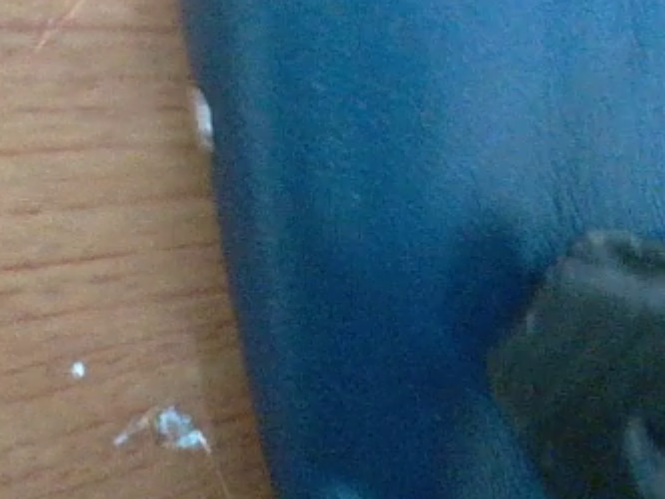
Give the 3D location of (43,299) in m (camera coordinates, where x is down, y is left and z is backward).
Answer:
(0.005, 0.028, -0.077)

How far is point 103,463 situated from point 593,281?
0.053 meters

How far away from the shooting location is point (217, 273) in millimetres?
86

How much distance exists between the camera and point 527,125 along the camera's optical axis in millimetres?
86

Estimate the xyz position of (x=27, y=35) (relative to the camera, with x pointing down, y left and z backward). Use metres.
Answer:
(-0.019, 0.027, -0.073)

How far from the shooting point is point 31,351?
0.077 meters

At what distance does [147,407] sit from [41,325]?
0.047 ft

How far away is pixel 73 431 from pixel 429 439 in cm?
3.7

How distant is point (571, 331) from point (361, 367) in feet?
0.069

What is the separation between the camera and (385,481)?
3.18 inches

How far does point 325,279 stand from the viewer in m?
0.076

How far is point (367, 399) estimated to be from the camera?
7.9cm

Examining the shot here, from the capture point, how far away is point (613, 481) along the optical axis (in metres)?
0.070

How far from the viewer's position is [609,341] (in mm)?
69

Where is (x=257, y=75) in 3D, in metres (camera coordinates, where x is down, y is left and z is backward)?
(-0.016, 0.007, -0.075)

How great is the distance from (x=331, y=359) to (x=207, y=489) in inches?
0.98

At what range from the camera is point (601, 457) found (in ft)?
0.231

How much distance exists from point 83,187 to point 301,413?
3.1 cm
